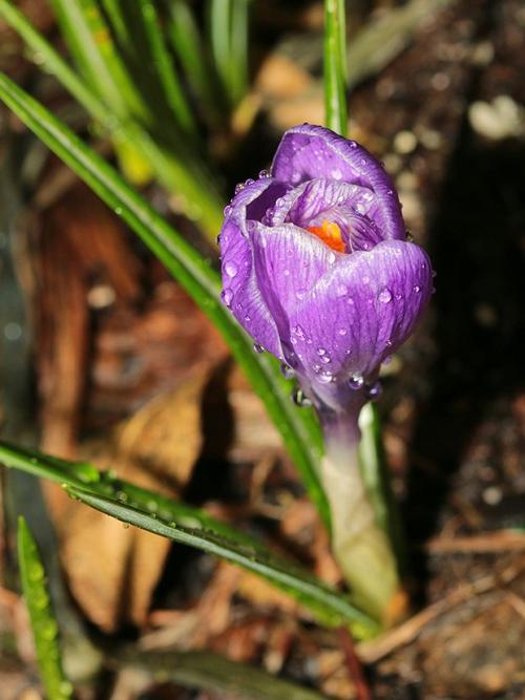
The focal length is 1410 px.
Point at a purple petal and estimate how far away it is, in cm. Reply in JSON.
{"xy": [361, 311], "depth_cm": 21.5}
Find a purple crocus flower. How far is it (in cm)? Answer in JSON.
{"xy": [330, 309], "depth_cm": 21.3}
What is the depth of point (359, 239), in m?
0.22
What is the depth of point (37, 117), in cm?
26.9
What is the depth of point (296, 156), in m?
0.23
